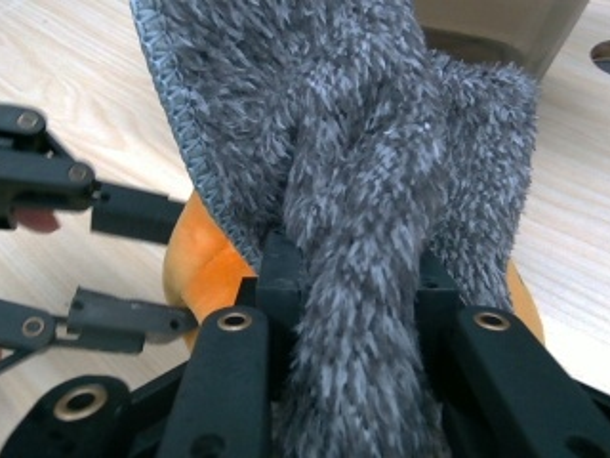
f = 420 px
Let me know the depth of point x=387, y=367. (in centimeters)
About 6.9 cm from the camera.
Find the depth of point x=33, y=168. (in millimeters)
It's about 125 mm away.
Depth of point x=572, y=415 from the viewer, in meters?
Approximately 0.051 m.
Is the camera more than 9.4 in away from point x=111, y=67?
Yes
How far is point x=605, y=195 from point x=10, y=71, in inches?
Straight line: 18.1 in.
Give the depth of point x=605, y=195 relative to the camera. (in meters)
Around 0.243 m.
